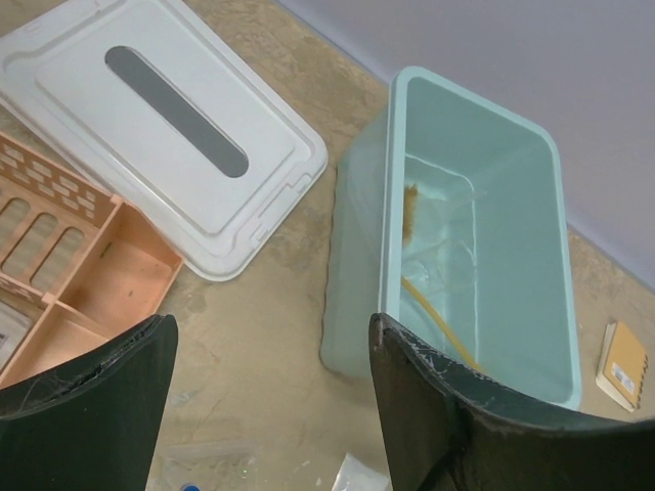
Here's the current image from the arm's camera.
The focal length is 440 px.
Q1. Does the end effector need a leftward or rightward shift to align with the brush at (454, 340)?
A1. right

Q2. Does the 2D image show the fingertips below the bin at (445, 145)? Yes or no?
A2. Yes

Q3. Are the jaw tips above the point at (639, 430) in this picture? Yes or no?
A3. Yes

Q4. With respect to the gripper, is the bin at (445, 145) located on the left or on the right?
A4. right

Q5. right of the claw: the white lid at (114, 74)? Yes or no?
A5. No

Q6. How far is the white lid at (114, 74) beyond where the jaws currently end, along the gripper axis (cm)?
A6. 31.6

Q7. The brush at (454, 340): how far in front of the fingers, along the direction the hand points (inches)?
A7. 7.2

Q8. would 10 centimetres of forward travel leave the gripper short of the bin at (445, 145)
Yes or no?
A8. Yes

